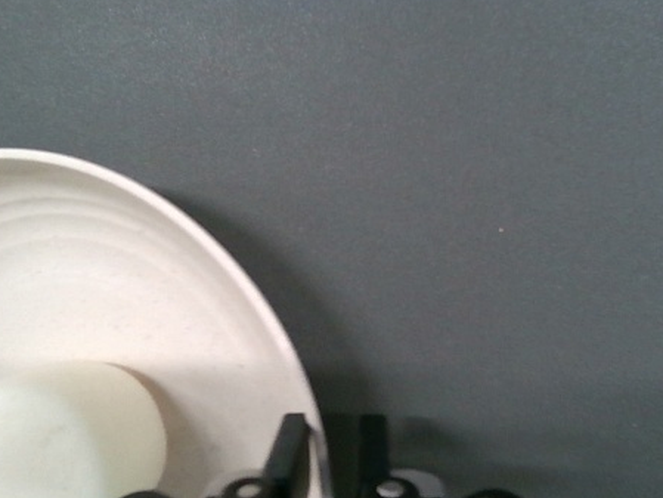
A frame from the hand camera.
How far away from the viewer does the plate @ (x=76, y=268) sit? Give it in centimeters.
18.2 centimeters

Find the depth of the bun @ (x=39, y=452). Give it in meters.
0.147 meters

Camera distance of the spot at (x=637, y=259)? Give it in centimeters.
15.3 centimeters

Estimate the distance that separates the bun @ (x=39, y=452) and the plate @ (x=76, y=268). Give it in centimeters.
5.8 centimeters

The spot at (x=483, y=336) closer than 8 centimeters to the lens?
no

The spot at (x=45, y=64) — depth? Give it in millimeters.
191 millimeters

